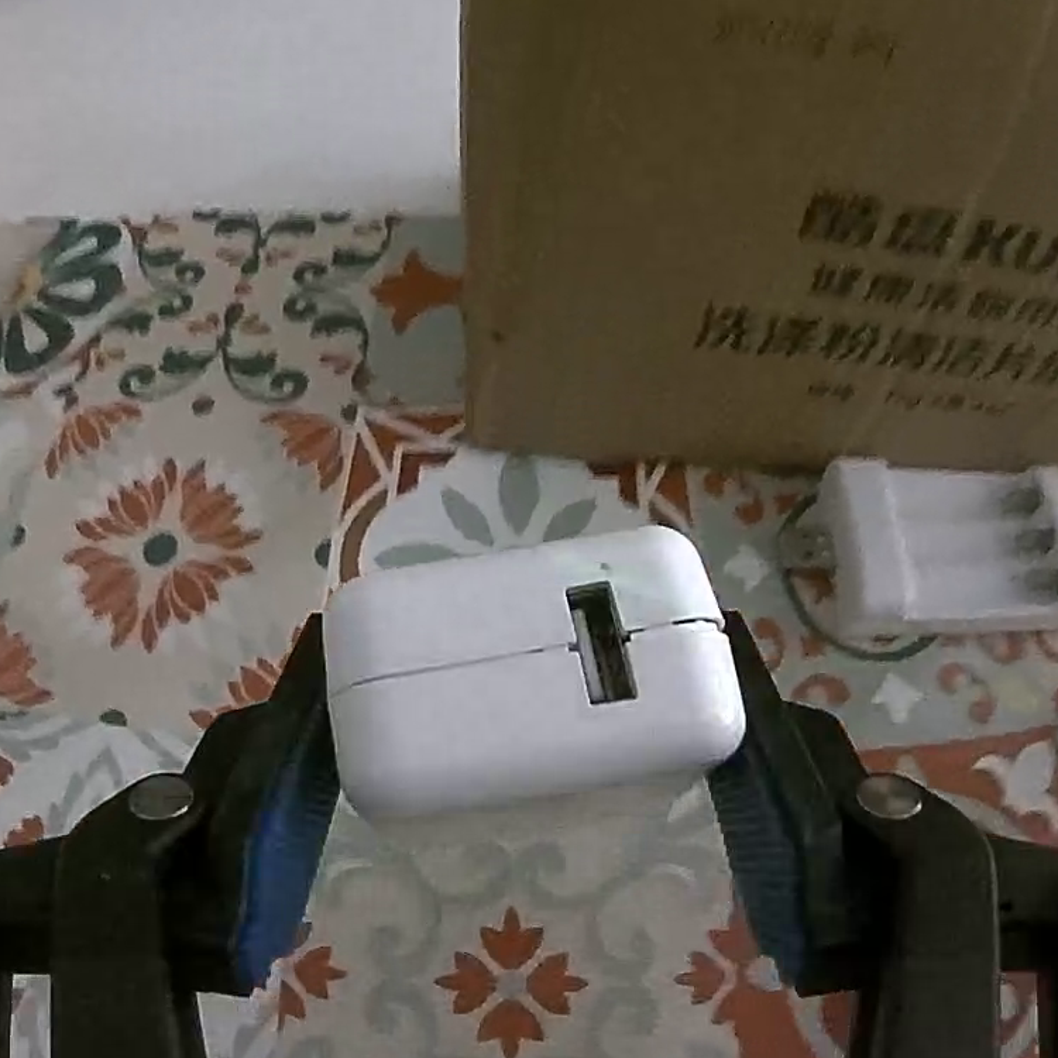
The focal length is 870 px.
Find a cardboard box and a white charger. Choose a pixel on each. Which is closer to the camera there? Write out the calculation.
Cardboard box: at (865, 134), depth ≈ 14.6 cm
White charger: at (574, 663), depth ≈ 8.6 cm
Compare the depths: 8.6 < 14.6
Closer to the camera: white charger
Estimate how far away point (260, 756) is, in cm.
8.1
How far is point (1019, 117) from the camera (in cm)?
13.8
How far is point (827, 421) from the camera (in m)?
0.211
